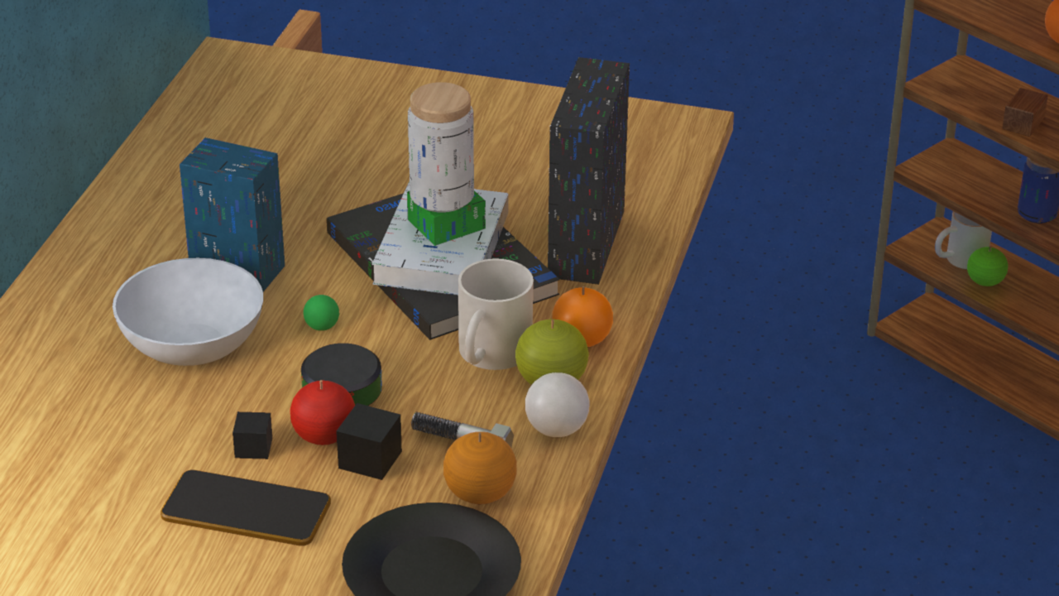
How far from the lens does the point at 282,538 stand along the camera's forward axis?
7.373 feet

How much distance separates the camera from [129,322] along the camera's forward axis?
249.9 cm

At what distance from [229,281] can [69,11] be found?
0.380 m

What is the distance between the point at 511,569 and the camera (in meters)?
2.202

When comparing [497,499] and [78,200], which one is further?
[78,200]

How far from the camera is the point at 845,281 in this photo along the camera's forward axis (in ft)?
13.083

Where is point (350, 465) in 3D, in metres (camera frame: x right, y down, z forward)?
(-0.182, 0.170, 2.336)

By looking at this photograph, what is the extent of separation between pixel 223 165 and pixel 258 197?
5.2cm

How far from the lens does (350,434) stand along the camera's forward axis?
2313mm

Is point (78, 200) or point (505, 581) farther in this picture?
point (78, 200)

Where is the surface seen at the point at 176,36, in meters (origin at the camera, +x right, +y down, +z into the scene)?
(-0.455, -0.338, 2.969)

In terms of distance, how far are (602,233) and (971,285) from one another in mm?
1262

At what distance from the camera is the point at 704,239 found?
160.97 inches

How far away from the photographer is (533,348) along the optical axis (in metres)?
2.413

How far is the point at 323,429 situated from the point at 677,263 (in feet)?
1.726

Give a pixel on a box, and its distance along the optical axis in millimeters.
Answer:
(587, 170), 2527 millimeters

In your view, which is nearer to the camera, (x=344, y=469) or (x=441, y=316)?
(x=344, y=469)

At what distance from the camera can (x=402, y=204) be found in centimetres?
265.4
